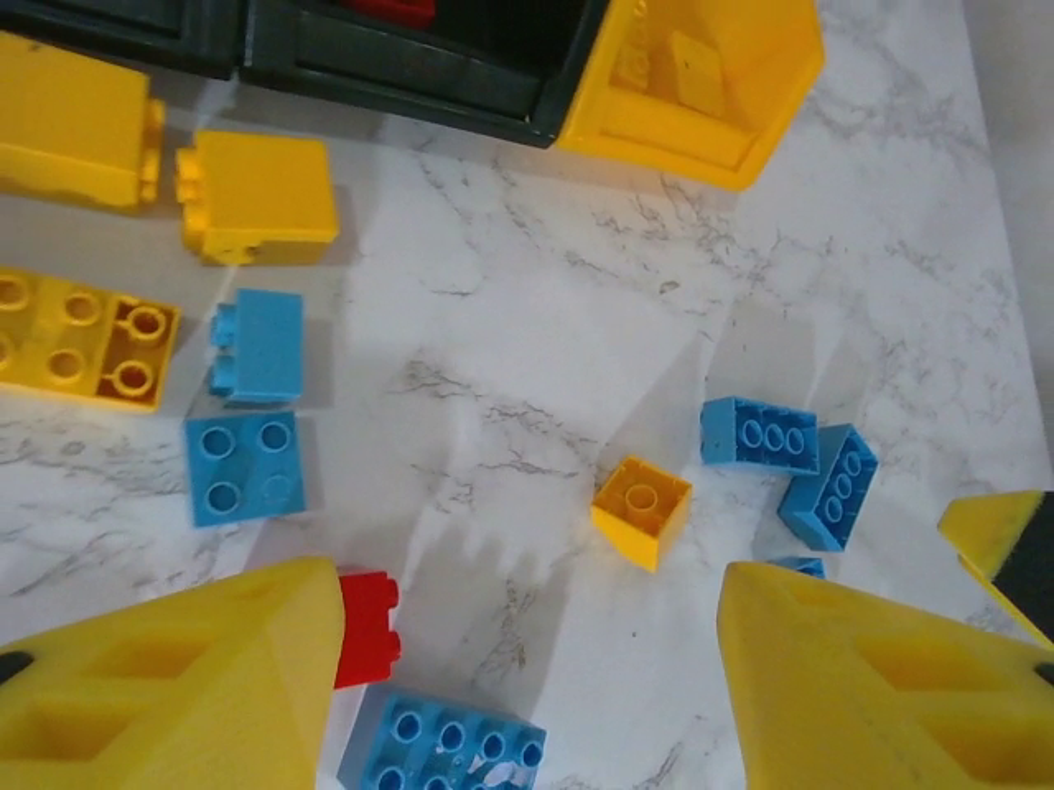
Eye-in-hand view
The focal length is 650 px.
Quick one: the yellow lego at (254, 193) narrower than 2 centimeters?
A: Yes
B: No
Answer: B
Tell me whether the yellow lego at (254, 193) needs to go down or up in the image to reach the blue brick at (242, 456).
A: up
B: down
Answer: B
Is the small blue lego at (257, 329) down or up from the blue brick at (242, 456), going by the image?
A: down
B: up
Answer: B
